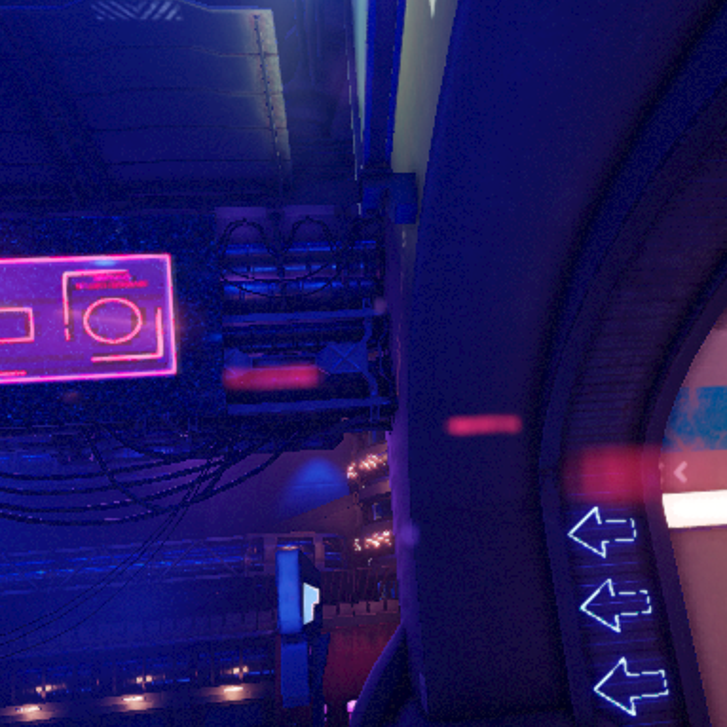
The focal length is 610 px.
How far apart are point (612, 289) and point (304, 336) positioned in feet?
24.3

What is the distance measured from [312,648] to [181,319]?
27.0 feet

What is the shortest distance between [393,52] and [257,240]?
8411 millimetres

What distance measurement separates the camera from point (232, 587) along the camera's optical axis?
1296 inches

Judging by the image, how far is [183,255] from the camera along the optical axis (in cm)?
1342

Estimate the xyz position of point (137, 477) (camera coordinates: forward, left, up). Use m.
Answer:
(37.08, 13.58, -7.02)

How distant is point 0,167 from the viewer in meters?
13.0

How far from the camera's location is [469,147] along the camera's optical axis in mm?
7762

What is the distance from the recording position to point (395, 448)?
1443 cm

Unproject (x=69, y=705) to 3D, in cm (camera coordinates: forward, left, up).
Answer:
(3061, 1494, -1750)

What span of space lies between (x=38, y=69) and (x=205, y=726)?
31.4 metres

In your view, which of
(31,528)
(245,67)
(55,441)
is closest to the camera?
(245,67)

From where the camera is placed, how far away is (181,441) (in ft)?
49.3

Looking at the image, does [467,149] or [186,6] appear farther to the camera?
[186,6]

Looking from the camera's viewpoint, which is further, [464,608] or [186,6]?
[464,608]

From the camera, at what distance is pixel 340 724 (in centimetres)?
3037

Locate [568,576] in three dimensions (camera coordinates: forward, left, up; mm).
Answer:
(11249, -3961, -4114)

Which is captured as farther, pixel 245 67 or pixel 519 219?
pixel 245 67

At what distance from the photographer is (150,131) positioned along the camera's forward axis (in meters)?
12.4

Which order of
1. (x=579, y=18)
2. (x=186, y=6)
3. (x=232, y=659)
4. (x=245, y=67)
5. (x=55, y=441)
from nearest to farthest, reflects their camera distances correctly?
(x=579, y=18) < (x=186, y=6) < (x=245, y=67) < (x=55, y=441) < (x=232, y=659)

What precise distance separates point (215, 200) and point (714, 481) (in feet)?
40.9

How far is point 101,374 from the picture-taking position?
13.2 metres

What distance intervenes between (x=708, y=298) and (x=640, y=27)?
193 inches
